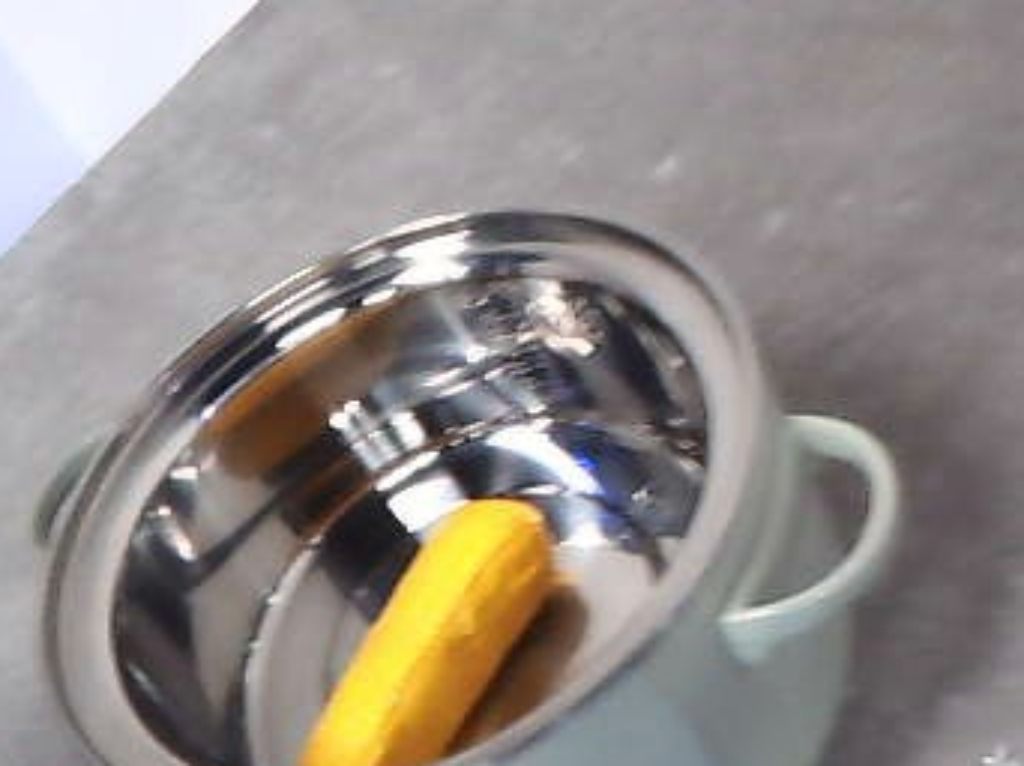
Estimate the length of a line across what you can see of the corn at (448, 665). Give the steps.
True size ≈ 4.3 cm
Edge pixels: (379, 620), (487, 690)
Apparent size = √((487 - 379)² + (690 - 620)²) = 129 px
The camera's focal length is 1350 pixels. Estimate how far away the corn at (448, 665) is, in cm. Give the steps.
Distance from the camera = focal length · true size / apparent size = 1350 · 4.3 / 129 = 45.0 cm
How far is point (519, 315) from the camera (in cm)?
47.2
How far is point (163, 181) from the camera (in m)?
0.86
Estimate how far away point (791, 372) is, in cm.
56.4
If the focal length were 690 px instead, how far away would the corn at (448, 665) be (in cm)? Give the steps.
Distance from the camera = focal length · true size / apparent size = 690 · 4.3 / 129 = 23.0 cm
